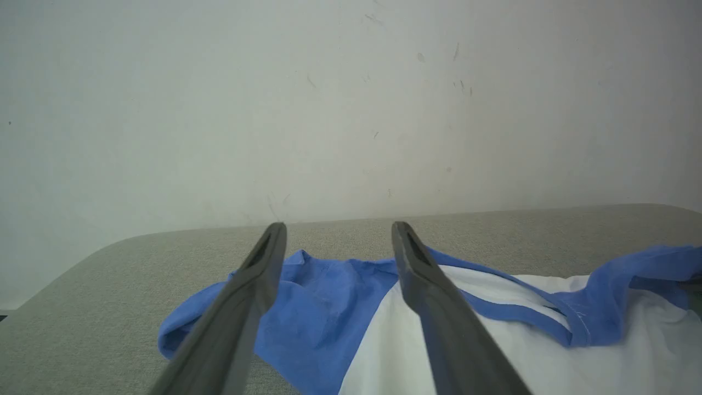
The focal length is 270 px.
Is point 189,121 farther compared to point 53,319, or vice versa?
point 189,121

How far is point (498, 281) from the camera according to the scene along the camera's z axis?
266 millimetres

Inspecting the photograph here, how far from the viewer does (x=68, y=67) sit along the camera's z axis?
481mm

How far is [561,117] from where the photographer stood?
0.53 metres

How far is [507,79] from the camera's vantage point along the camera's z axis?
0.50 metres

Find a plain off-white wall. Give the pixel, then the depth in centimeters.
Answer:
(351, 99), 51.6 centimeters

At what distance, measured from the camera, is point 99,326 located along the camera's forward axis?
26.7cm

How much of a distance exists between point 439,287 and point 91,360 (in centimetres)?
32.4

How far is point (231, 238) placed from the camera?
43.0cm

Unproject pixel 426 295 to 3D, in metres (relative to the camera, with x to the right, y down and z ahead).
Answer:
(0.021, 0.028, 0.073)

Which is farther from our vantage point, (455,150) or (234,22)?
(455,150)

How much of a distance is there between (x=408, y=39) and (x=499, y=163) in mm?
311

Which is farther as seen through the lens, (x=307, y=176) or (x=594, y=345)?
(x=307, y=176)

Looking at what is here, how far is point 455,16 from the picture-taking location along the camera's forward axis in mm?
463

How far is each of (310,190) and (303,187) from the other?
0.057 feet

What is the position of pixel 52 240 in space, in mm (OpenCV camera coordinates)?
(-720, 115, 625)

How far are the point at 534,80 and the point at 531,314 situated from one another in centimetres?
46.3

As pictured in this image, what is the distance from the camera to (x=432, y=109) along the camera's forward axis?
1.720 feet
